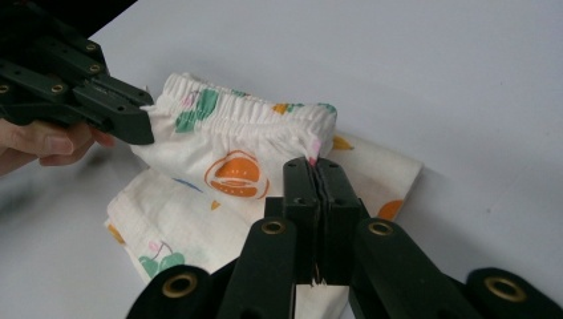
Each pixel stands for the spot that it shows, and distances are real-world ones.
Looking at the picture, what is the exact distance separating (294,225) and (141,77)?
313mm

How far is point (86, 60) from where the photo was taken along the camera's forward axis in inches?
6.57

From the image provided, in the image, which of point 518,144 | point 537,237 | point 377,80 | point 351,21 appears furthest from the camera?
point 351,21

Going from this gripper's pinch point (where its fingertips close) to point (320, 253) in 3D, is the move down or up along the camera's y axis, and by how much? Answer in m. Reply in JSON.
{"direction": "down", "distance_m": 0.019}

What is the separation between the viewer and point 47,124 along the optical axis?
0.557ft

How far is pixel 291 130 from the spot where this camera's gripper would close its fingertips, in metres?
0.019

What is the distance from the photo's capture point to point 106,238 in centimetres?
19.9

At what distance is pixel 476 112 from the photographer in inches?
5.83

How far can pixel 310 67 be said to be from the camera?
8.64 inches

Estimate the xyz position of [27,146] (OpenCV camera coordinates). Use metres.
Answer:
(-0.148, -0.007, 0.167)

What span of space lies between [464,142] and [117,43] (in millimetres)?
461

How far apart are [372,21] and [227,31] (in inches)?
6.04

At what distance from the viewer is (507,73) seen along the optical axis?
15.4 cm

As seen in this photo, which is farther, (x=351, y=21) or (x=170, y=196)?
(x=351, y=21)

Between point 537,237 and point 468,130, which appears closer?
point 537,237

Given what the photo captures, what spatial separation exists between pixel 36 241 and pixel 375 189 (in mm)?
262

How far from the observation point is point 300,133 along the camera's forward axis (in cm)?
11.2

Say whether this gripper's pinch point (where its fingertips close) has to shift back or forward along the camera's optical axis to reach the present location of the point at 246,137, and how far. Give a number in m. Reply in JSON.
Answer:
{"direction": "forward", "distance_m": 0.018}

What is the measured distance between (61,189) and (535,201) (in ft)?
1.088

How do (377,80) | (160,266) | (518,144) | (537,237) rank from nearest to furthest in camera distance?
(537,237)
(518,144)
(160,266)
(377,80)

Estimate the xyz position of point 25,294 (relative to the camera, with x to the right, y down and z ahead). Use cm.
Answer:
(-17.7, 9.3, 19.9)

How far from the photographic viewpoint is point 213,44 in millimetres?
298

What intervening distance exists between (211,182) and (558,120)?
16.5 cm

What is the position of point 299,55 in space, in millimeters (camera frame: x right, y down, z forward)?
(15, -84, 234)

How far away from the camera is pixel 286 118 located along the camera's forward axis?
12.2 centimetres

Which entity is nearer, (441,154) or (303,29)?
(441,154)

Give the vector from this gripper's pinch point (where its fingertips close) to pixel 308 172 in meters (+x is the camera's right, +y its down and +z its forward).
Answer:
(0.000, -0.002, -0.018)
